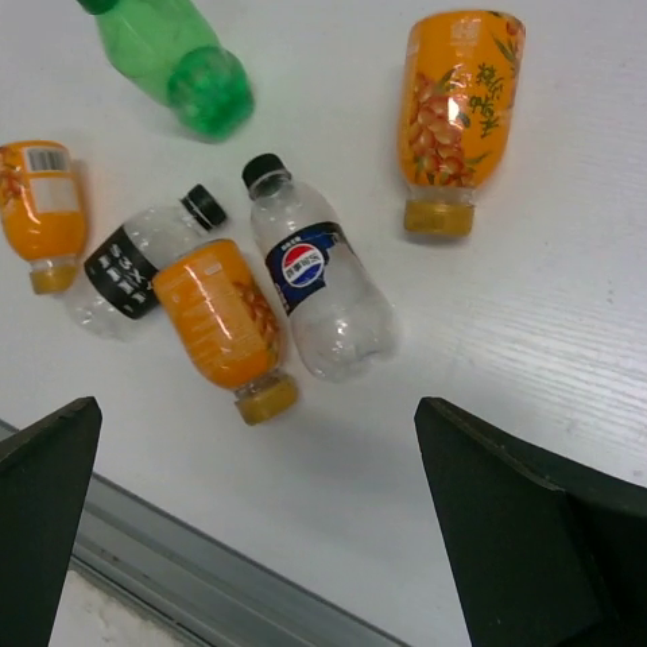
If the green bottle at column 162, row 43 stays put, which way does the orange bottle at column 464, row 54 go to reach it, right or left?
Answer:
left
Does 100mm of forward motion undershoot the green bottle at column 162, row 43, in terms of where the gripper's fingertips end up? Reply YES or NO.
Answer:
YES
